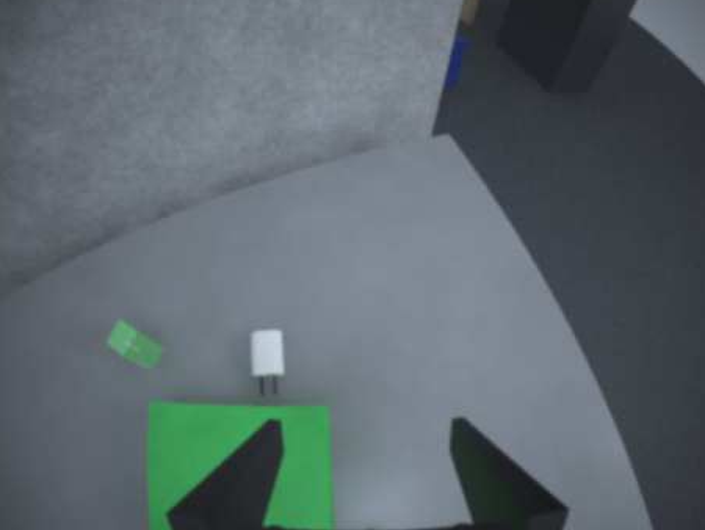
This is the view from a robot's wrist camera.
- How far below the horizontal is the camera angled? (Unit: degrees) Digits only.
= 63
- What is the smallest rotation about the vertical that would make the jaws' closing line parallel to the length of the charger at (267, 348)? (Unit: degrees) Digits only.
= 84
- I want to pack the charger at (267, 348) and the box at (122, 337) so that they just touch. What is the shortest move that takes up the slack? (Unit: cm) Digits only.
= 10.1
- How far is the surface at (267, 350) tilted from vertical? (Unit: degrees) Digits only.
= 88
